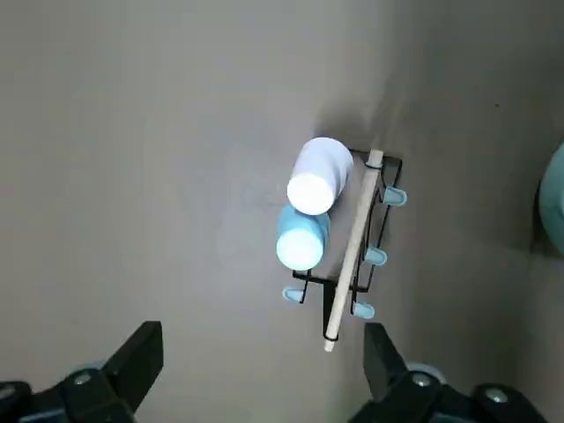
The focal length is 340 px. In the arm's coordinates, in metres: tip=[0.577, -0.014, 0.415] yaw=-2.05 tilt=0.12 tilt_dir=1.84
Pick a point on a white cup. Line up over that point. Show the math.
White cup: pixel (323, 163)
Where the gripper would land: (299, 212)
Gap right in the image ≈ 0.028 m
Gap up in the image ≈ 0.059 m
Image right, in the arm's axes = (cos(yaw), sin(yaw)) = (cos(-2.05), sin(-2.05)) = (-0.461, -0.887)
Image up, in the arm's axes = (-sin(yaw), cos(yaw)) = (0.887, -0.461)
Move = gap right * image right + gap up * image up = 0.028 * (-0.461, -0.887) + 0.059 * (0.887, -0.461) = (0.039, -0.052) m
New position = tip + move = (0.577, -0.014) + (0.039, -0.052) = (0.616, -0.066) m
Distance to move = sqrt(0.039^2 + (-0.052)^2) = 0.065 m
Lined up before the move (within 0.02 m)? 0.065 >= 0.02, so no
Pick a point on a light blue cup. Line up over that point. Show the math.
Light blue cup: pixel (302, 233)
Where the gripper would land: (299, 212)
Gap right in the image ≈ 0.004 m
Gap up in the image ≈ -0.021 m
Image right, in the arm's axes = (cos(yaw), sin(yaw)) = (cos(-2.05), sin(-2.05)) = (-0.461, -0.887)
Image up, in the arm's axes = (-sin(yaw), cos(yaw)) = (0.887, -0.461)
Move = gap right * image right + gap up * image up = 0.004 * (-0.461, -0.887) + (-0.021) * (0.887, -0.461) = (-0.020, 0.006) m
New position = tip + move = (0.577, -0.014) + (-0.020, 0.006) = (0.557, -0.008) m
Distance to move = sqrt((-0.020)^2 + 0.006^2) = 0.021 m
Lined up before the move (within 0.02 m)? 0.021 >= 0.02, so no
